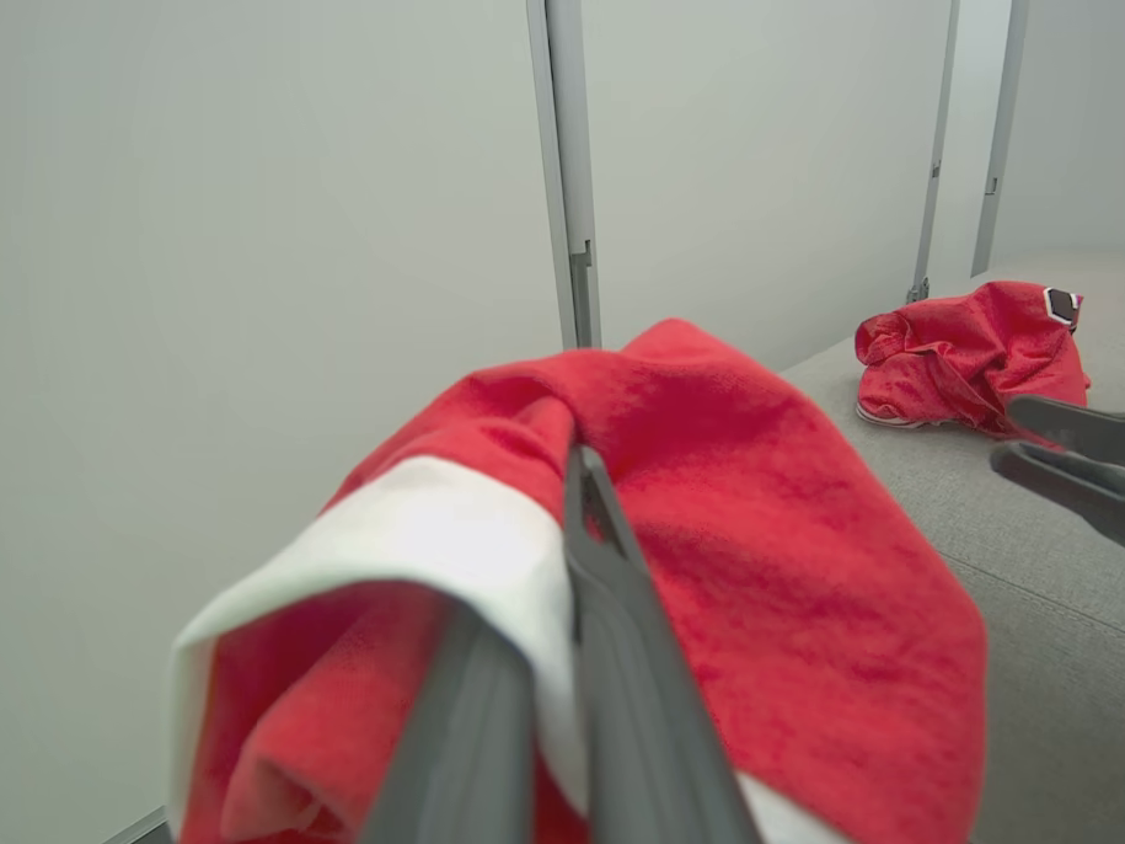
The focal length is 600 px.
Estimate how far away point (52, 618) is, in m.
0.484
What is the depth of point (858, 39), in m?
1.031
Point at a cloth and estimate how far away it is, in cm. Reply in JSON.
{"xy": [979, 348], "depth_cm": 47.4}
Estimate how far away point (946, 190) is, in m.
1.367
